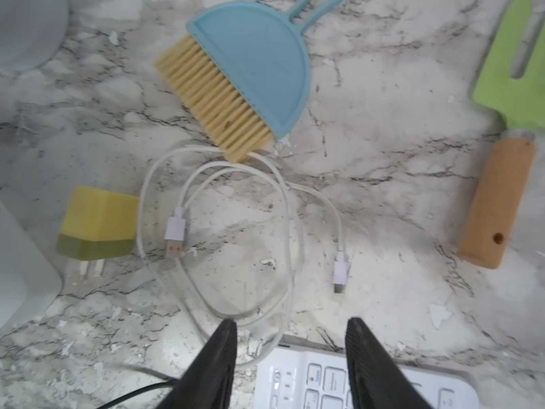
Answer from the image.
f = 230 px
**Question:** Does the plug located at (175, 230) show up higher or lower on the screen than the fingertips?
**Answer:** higher

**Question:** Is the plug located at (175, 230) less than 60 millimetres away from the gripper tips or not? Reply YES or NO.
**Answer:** NO

